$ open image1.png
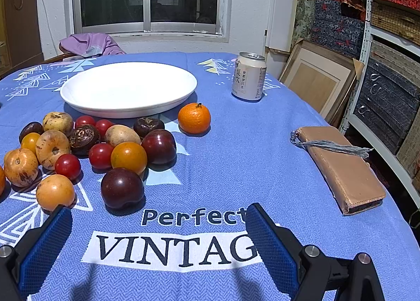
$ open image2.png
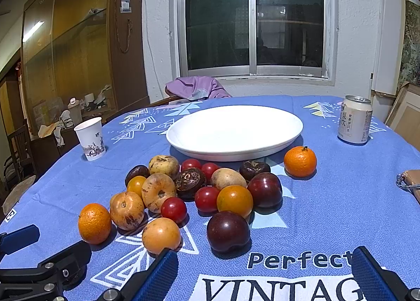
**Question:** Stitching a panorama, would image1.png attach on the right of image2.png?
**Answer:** Yes.

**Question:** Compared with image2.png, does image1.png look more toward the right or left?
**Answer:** Right.

